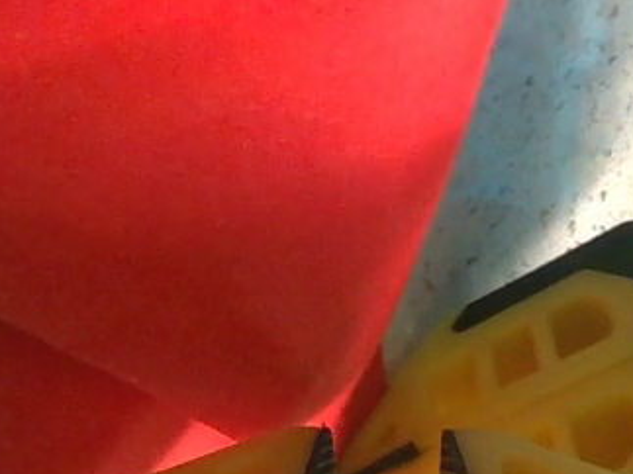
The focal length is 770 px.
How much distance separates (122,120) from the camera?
0.267 feet

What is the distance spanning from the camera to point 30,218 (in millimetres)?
78

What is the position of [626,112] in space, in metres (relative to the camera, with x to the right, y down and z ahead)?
(0.081, -0.032, 0.192)

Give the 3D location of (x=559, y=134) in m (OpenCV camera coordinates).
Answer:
(0.054, -0.023, 0.165)

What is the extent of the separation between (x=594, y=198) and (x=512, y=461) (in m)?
0.126

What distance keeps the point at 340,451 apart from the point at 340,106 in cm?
6.1

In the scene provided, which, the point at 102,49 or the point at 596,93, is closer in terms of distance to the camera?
the point at 102,49

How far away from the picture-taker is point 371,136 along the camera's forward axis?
107 millimetres

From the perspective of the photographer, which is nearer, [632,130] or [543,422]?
[543,422]

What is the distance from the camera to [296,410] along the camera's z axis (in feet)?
0.365

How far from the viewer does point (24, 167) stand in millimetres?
76

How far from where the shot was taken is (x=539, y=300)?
125 mm

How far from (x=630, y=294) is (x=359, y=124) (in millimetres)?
50

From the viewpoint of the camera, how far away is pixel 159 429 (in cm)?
9.9

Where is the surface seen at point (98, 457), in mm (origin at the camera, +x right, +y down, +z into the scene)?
(-25, 26, 93)

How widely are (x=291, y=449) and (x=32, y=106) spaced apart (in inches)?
1.72

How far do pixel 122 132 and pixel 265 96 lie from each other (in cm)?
2.0

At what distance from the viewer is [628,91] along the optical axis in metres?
0.189

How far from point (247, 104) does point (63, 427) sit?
0.042 m

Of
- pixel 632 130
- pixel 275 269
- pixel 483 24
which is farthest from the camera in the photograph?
pixel 632 130

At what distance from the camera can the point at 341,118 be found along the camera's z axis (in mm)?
102

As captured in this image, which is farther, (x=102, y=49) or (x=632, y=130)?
(x=632, y=130)

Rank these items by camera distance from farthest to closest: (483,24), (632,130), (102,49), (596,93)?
(632,130), (596,93), (483,24), (102,49)
